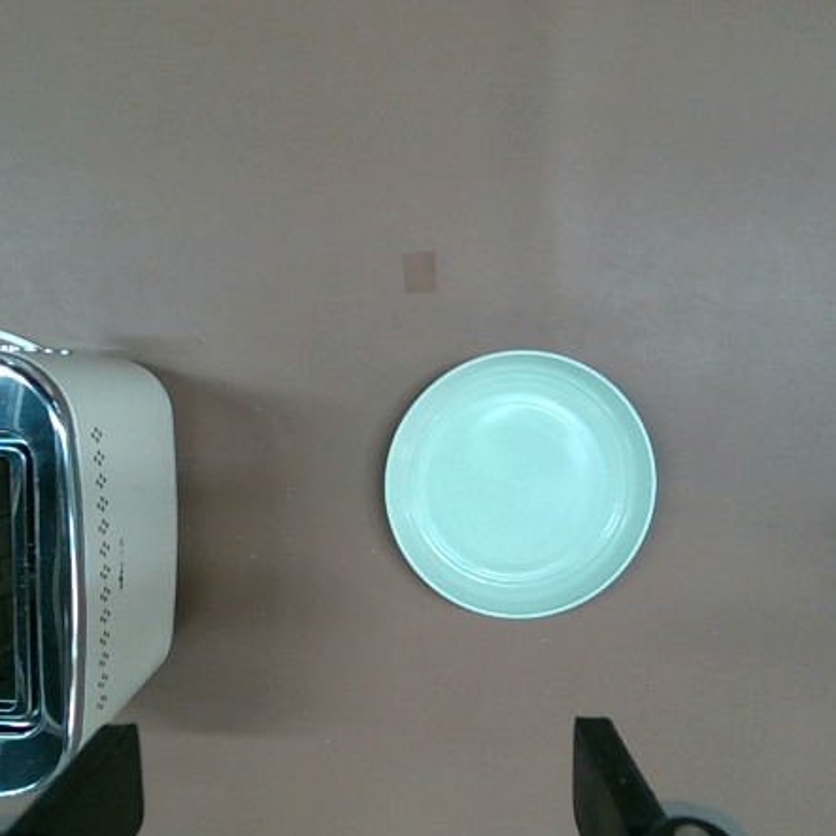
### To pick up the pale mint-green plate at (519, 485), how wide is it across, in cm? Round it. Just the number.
20

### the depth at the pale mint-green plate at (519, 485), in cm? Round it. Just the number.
55

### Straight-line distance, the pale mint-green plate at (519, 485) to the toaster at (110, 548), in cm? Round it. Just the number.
29

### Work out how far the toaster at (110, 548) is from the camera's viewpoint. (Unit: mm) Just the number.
423

